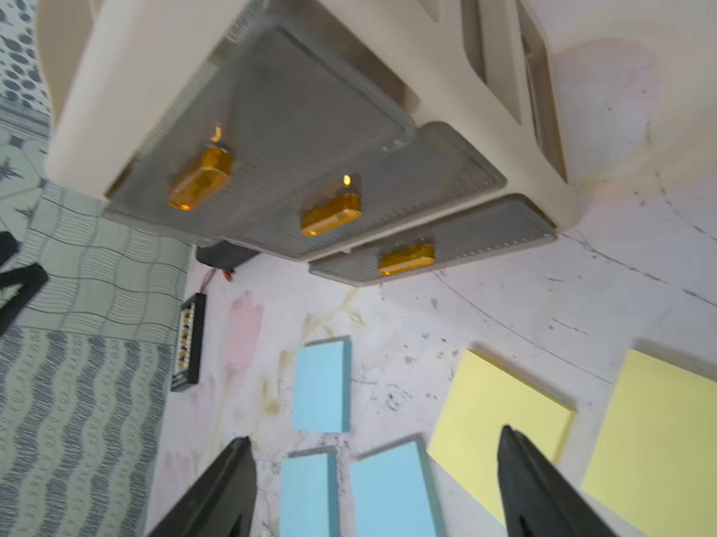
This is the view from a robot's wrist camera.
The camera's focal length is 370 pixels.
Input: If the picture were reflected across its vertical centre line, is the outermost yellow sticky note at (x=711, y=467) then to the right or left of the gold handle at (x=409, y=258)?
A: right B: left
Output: B: left
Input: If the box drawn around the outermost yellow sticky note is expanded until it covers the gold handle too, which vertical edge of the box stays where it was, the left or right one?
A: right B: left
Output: A: right
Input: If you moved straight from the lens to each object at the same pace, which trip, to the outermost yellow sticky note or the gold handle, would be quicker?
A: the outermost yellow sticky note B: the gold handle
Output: A: the outermost yellow sticky note
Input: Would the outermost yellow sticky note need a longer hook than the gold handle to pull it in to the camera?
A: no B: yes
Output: A: no
